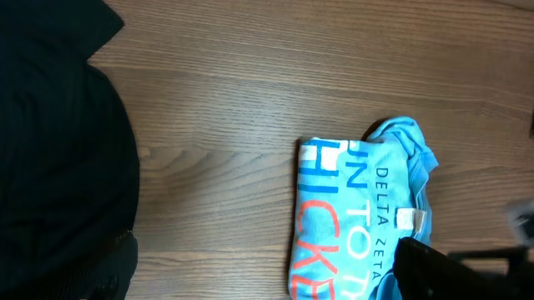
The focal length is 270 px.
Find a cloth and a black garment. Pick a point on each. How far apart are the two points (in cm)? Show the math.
Cloth: at (364, 207), depth ~ 33.0 cm
Black garment: at (69, 162), depth ~ 28.0 cm
Offset across the image ~ 33.0 cm
Depth offset = 33.0 - 28.0 = 5.0 cm
Distance = sqrt(offset across the image**2 + depth offset**2) = sqrt(33.0**2 + 5.0**2) = 33.4 cm
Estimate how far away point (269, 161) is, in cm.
34.6
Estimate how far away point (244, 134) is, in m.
0.336
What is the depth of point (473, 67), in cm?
41.7
